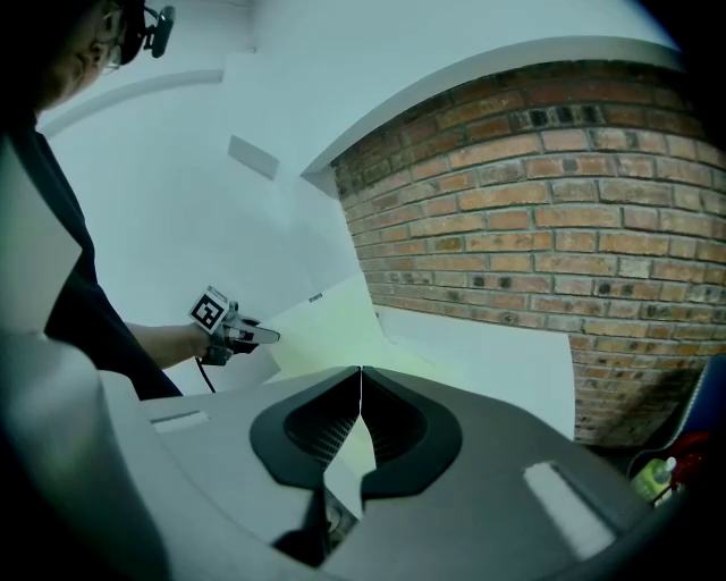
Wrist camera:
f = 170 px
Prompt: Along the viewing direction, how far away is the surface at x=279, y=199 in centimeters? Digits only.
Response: 67.5

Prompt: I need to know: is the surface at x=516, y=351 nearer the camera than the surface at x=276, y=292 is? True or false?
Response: True.

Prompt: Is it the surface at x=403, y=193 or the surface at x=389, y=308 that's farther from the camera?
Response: surface at x=389, y=308

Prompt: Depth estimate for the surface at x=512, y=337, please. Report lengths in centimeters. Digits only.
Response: 39.6

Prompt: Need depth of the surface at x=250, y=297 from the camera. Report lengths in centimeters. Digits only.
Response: 64.7

